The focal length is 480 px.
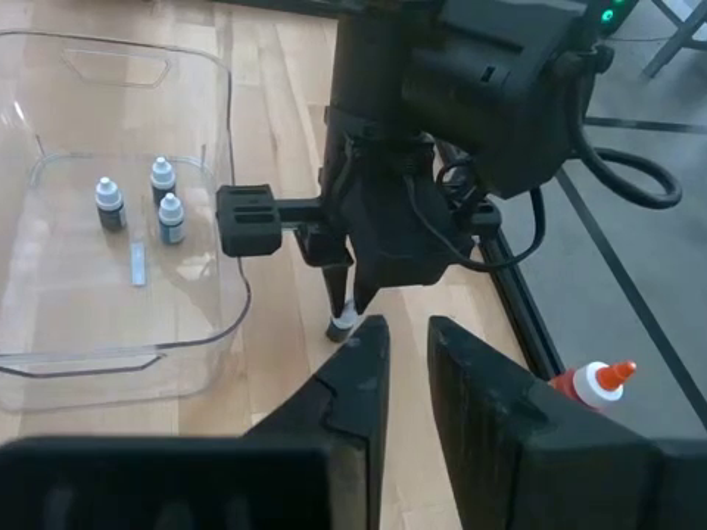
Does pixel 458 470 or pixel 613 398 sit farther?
pixel 613 398

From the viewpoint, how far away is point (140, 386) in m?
0.327

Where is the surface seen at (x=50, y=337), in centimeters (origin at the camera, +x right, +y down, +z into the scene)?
(-21.1, 5.1, 32.8)

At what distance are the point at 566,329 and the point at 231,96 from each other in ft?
4.664

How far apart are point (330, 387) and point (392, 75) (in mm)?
194

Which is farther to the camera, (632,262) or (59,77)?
(632,262)

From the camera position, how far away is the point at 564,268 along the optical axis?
1743 mm

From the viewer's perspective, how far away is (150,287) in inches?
14.50

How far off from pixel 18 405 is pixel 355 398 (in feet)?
1.071

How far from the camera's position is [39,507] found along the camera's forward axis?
1.36 inches

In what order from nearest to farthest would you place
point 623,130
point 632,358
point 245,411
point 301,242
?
point 301,242 → point 245,411 → point 632,358 → point 623,130

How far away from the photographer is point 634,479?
0.133ft

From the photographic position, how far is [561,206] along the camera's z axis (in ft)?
6.338

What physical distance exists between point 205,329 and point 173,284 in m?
0.046

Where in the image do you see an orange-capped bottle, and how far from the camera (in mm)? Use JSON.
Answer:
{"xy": [594, 384], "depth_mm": 309}

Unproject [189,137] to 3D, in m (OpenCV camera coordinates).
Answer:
(-0.161, -0.125, 0.464)

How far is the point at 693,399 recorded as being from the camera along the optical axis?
1582 millimetres

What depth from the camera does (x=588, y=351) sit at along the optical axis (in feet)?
5.128
